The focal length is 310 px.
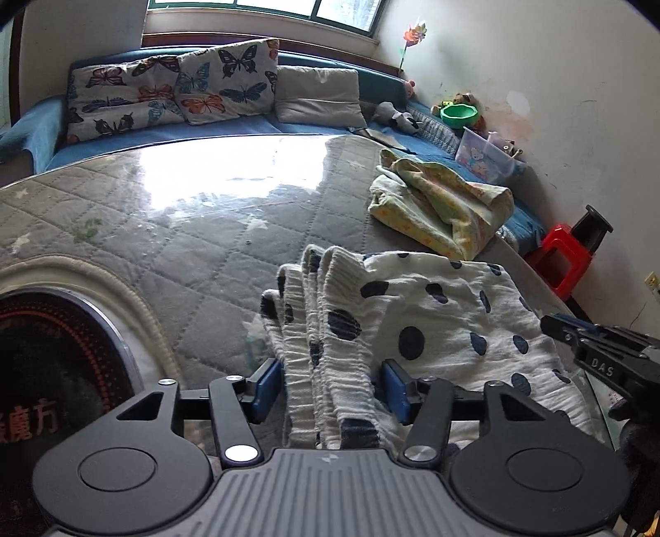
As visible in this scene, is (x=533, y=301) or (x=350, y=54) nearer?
(x=533, y=301)

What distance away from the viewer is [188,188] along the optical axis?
0.293 m

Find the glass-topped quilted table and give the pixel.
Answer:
(197, 255)

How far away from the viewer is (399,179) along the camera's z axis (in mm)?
387

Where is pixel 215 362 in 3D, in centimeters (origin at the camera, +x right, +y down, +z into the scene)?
(-7.3, 4.2, 17.9)

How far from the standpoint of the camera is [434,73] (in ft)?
6.858

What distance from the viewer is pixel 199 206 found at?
27.6 centimetres

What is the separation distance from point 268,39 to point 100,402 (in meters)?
1.966

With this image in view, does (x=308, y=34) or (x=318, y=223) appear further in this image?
(x=308, y=34)

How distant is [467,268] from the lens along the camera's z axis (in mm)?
245

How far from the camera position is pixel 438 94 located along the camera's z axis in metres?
2.153

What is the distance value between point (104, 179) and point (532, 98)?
244.3cm

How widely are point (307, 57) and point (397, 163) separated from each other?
1.927 meters

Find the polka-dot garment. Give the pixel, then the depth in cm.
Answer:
[433,326], 19.5 cm

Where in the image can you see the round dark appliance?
(45, 396)

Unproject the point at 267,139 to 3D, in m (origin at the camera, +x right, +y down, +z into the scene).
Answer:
(-0.101, -0.240, 0.428)

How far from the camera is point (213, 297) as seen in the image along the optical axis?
21.1 cm

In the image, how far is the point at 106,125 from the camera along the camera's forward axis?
0.984m

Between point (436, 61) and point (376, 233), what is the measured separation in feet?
9.005

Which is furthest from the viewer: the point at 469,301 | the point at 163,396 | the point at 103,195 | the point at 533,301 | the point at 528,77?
the point at 528,77
